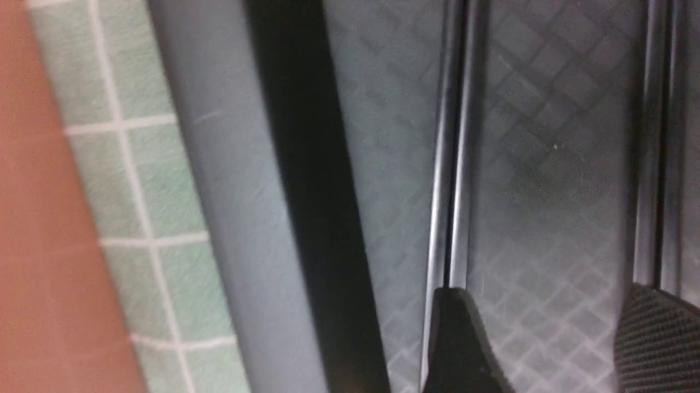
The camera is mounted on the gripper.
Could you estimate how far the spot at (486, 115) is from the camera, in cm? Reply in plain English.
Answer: Seen from the camera, the spot at (486, 115) lies at a depth of 14.5 cm.
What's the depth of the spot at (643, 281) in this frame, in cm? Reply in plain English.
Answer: Seen from the camera, the spot at (643, 281) lies at a depth of 15.2 cm.
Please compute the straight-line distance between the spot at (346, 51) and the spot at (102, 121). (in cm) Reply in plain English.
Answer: Measured point to point, the spot at (346, 51) and the spot at (102, 121) are 8.1 cm apart.
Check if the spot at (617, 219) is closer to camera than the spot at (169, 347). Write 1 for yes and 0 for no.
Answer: 1
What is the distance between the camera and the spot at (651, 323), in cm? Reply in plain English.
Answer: Judging by eye, the spot at (651, 323) is 10.3 cm from the camera.
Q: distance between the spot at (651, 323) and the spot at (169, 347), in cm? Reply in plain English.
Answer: The spot at (651, 323) and the spot at (169, 347) are 15.2 cm apart.
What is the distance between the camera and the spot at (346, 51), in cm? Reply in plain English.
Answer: The spot at (346, 51) sits 14.6 cm from the camera.
